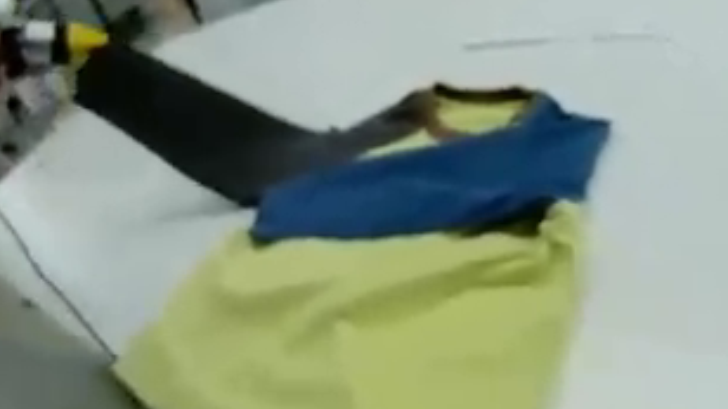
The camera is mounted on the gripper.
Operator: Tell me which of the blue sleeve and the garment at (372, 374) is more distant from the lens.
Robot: The blue sleeve.
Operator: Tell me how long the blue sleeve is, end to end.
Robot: 33 cm.
